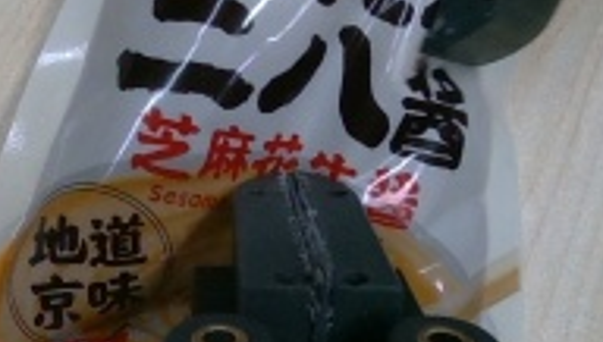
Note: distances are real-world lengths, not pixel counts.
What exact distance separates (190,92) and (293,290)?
3.3 cm

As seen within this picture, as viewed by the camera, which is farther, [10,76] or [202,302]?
[10,76]

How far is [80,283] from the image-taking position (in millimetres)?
90

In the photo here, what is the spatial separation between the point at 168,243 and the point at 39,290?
2.3 cm

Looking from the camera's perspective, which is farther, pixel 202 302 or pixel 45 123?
pixel 45 123

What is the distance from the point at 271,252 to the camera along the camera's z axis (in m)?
0.076

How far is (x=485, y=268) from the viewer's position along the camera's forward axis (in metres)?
0.120

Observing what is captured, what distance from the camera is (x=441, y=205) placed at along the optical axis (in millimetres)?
96

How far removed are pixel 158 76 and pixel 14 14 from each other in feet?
0.144

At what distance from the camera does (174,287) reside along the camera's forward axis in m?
0.084

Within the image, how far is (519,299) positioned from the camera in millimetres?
124

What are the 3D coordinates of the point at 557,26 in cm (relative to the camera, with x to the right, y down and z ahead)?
(5.2, -3.0, 14.8)

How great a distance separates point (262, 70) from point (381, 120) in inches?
0.69

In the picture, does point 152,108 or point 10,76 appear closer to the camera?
point 152,108

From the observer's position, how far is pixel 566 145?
138 mm

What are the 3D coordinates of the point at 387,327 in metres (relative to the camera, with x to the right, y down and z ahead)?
(0.009, 0.017, 0.073)

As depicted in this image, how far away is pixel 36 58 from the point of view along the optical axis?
0.118 m

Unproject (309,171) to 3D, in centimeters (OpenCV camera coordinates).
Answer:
(0.1, 0.0, 9.1)

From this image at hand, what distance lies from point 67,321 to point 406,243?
4.7 centimetres

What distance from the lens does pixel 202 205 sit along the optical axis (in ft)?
0.279
